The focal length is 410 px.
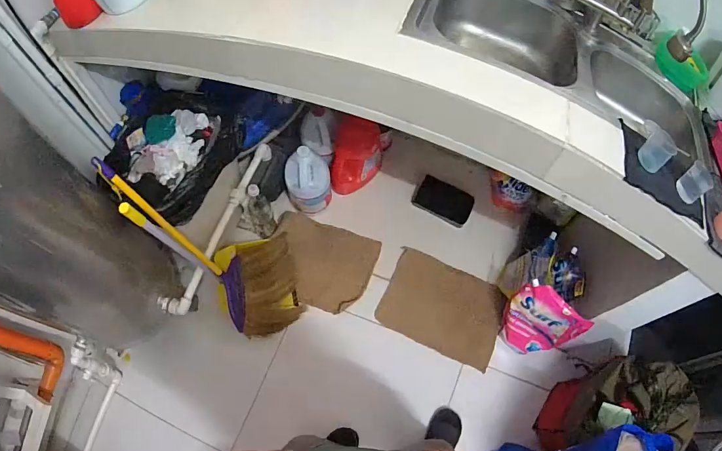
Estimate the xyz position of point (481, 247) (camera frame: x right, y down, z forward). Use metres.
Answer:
(0.435, 0.068, 1.408)

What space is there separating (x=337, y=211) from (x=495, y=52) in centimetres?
77.7

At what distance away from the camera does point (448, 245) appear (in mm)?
1394

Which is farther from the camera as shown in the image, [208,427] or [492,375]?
[492,375]

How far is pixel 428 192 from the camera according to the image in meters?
1.471

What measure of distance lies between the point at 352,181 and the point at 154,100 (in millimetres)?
716

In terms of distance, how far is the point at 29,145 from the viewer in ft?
1.914

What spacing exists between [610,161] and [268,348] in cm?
111.8

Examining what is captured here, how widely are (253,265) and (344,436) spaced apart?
623 mm

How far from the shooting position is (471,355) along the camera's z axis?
1.248 metres

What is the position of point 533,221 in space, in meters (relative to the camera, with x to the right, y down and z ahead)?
(0.656, -0.036, 1.435)

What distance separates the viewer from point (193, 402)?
1129 millimetres

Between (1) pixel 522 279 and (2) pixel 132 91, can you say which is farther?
(1) pixel 522 279

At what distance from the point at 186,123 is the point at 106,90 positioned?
0.292 m

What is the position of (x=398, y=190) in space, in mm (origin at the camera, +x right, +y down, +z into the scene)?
(139, -130, 1488)

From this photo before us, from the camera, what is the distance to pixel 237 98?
1.096 metres

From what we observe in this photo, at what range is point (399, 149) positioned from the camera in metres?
1.494

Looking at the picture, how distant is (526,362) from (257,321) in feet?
2.992

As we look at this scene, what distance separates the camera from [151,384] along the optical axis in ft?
3.717

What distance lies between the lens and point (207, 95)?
110.6 cm
